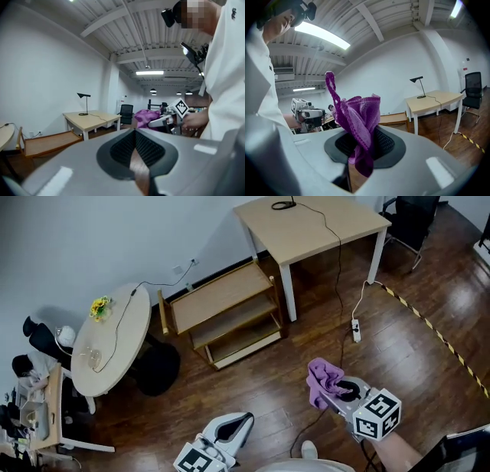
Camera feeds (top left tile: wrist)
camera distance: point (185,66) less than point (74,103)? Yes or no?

No

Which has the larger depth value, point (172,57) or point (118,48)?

Point (118,48)

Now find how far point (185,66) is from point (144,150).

13.3 feet

